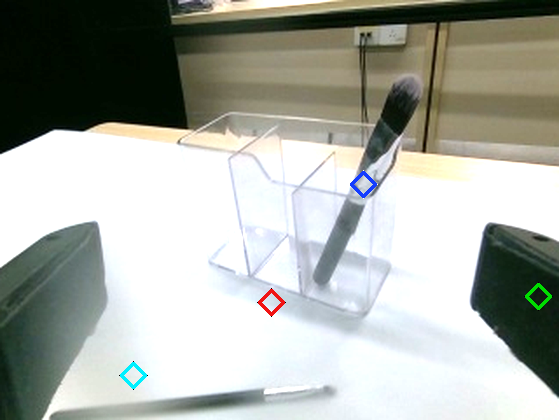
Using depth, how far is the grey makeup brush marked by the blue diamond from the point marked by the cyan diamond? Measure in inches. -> 6.6 inches
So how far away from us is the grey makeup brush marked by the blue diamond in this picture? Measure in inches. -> 8.0 inches
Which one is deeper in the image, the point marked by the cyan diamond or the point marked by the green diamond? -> the point marked by the cyan diamond
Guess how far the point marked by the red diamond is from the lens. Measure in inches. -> 9.9 inches
